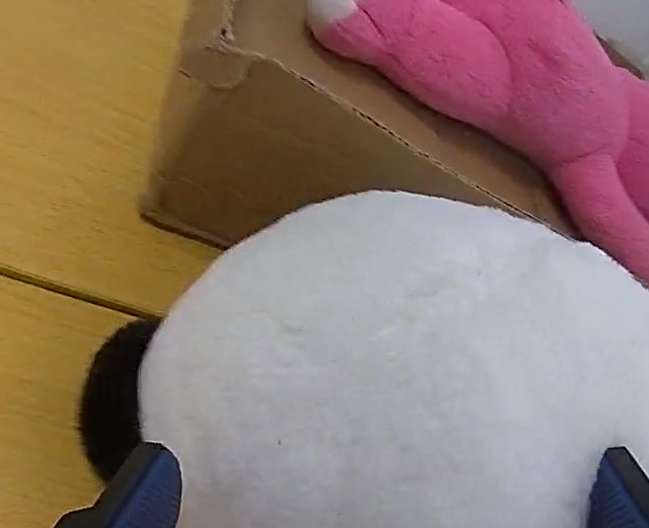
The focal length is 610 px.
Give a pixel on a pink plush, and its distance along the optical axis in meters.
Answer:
(504,63), 0.336 meters

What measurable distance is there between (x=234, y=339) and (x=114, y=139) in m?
0.139

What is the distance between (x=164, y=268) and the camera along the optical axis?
21.3 centimetres

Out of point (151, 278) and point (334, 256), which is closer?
point (334, 256)

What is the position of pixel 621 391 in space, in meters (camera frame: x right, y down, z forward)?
(0.062, 0.026, 0.114)

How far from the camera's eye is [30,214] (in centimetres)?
19.2

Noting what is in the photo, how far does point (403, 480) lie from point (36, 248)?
0.146m

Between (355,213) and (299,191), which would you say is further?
(299,191)

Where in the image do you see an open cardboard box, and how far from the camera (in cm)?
(219, 133), 18.6 cm

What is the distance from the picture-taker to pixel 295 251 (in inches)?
5.32

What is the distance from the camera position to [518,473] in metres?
0.102

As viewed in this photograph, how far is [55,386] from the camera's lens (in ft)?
0.555

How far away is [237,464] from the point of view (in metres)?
0.114

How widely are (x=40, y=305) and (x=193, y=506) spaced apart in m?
0.095

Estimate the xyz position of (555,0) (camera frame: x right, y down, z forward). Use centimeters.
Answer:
(14.1, -16.7, 33.6)

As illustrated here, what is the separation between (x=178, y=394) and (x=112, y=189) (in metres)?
0.117

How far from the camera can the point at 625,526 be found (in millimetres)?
89

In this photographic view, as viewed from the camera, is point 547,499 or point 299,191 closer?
point 547,499

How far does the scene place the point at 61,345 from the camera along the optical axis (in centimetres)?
17.7

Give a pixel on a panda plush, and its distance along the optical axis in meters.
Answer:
(405, 409), 0.108 meters
